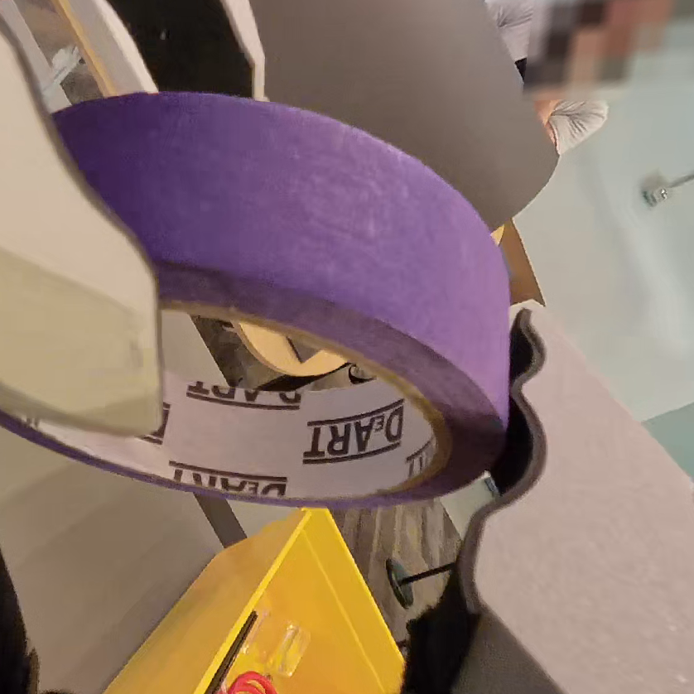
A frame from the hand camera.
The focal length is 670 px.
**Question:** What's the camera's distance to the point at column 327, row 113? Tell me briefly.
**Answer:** The camera is separated from the point at column 327, row 113 by 429 millimeters.

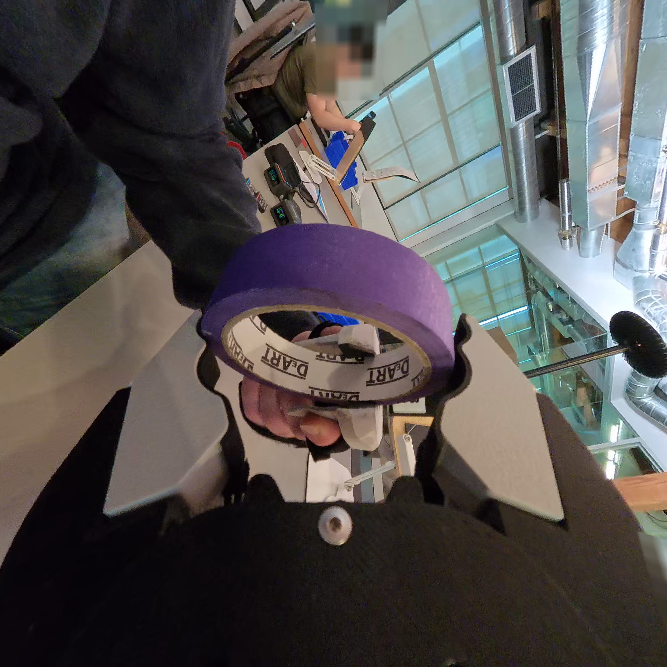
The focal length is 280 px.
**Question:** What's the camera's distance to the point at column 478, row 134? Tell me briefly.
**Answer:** The camera is separated from the point at column 478, row 134 by 4363 millimeters.

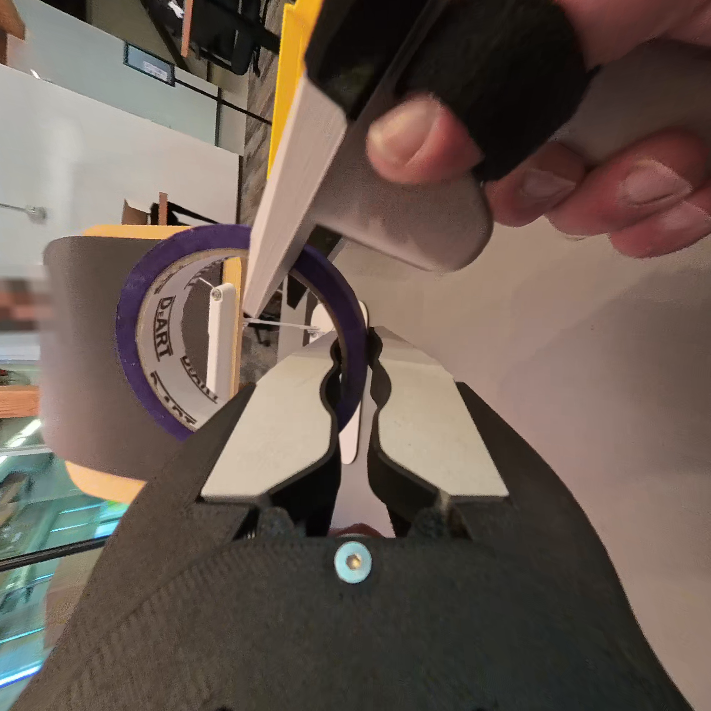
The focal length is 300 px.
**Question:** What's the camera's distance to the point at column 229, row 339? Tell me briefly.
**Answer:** The camera is separated from the point at column 229, row 339 by 325 millimeters.

